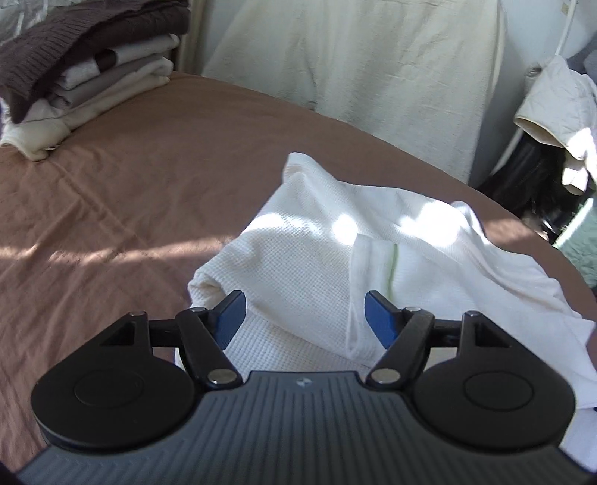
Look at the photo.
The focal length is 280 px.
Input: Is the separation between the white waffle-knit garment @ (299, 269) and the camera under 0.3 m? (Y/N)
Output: Y
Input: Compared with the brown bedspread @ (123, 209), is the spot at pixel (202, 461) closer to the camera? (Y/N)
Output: Y
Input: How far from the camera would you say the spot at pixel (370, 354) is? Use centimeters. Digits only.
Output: 16.6
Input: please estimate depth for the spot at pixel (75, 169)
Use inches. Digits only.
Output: 9.6
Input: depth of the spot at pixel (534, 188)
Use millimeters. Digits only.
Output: 685
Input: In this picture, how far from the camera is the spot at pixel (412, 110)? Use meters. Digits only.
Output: 0.641
